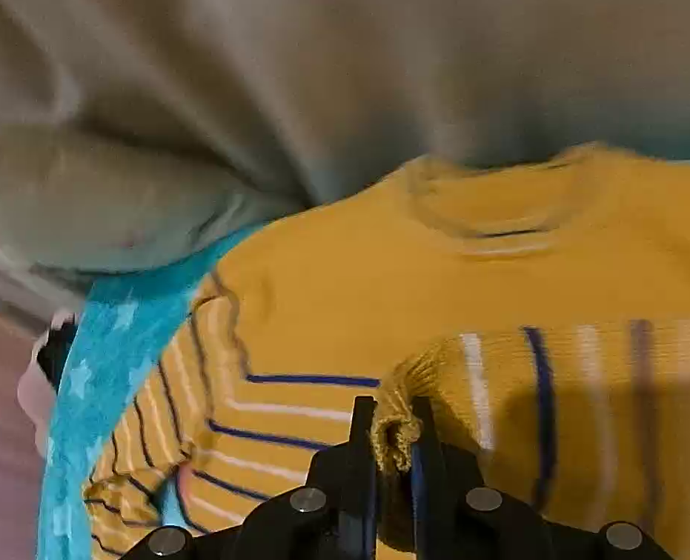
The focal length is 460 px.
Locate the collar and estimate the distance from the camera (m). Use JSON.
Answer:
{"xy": [505, 217], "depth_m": 0.223}

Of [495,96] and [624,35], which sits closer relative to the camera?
[624,35]

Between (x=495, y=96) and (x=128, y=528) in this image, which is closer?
(x=495, y=96)

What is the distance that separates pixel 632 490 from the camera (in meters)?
0.13

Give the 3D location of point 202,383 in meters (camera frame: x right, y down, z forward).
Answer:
(-0.103, 0.073, 0.310)

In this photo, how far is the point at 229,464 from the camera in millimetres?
273

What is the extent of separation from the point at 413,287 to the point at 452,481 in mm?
165

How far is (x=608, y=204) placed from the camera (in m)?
0.19

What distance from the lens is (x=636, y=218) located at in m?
0.18

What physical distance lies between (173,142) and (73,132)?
3.66 inches

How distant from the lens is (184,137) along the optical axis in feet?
1.15

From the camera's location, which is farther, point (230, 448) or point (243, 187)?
point (243, 187)

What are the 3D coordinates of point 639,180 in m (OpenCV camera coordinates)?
(0.143, -0.050, 0.185)

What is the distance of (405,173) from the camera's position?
27.7 centimetres

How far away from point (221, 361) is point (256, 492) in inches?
3.87

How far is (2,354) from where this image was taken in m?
1.43

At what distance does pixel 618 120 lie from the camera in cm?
22.7

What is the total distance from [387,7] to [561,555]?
0.23 metres
